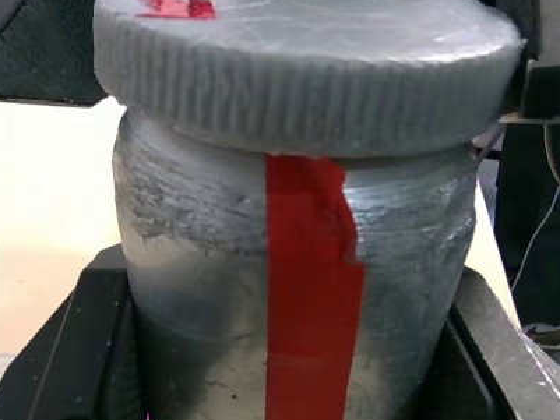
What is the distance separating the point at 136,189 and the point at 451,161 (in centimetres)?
3.5

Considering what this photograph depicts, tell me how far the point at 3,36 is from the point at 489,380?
0.078 meters

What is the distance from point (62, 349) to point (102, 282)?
0.012m

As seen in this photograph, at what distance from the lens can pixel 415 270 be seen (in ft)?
0.202

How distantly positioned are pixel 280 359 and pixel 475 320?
2.5cm

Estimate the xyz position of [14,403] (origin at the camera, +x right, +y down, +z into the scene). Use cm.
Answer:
(-2.9, 2.1, 5.8)

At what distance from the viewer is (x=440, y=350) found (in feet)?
0.235

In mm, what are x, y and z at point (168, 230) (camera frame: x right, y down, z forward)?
(-12, 2, 60)

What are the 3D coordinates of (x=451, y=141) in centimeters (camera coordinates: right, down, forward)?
(1.8, -0.7, 5.9)

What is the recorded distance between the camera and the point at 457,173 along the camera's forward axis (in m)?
0.062

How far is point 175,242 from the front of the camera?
0.197ft

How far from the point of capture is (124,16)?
5.7cm

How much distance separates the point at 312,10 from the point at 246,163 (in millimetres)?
22

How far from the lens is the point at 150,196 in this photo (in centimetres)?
6.0

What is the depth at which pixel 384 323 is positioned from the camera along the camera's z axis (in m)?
0.063

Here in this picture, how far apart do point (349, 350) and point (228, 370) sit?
1.4 cm

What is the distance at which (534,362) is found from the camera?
65 mm

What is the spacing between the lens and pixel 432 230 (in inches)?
2.41
